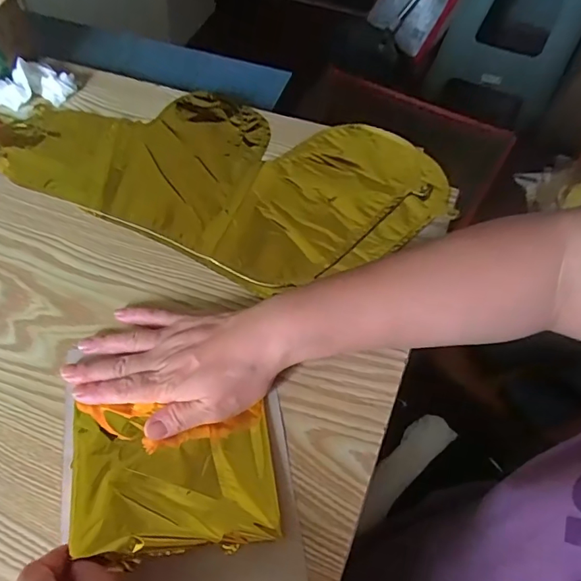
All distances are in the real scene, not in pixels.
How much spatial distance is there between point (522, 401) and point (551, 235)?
493mm

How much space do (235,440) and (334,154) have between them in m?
0.300

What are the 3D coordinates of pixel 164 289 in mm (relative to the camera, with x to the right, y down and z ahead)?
(-111, 0, 406)

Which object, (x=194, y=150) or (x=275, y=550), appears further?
(x=194, y=150)

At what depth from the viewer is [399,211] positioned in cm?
46.8

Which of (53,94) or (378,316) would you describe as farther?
(53,94)

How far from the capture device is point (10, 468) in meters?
0.309

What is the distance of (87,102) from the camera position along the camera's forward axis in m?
0.534

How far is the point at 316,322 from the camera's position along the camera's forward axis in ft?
1.073

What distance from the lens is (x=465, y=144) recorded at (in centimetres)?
101.7

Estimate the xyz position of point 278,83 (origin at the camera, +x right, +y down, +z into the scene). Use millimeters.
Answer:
(-20, -242, 618)

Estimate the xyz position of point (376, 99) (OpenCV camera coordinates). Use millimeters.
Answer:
(149, -346, 988)

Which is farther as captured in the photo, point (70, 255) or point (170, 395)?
point (70, 255)

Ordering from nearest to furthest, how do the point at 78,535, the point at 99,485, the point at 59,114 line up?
the point at 78,535, the point at 99,485, the point at 59,114

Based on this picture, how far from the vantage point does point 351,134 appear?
51.9 cm

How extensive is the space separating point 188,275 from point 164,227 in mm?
56

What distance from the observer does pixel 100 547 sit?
0.260 m

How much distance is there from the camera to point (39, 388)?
34.6 cm

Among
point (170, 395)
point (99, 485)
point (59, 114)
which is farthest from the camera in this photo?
point (59, 114)

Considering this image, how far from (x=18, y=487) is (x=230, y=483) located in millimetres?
155

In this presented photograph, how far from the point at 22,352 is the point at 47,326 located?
0.029 metres

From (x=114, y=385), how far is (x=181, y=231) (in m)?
0.166

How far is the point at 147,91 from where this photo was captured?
53.5 cm
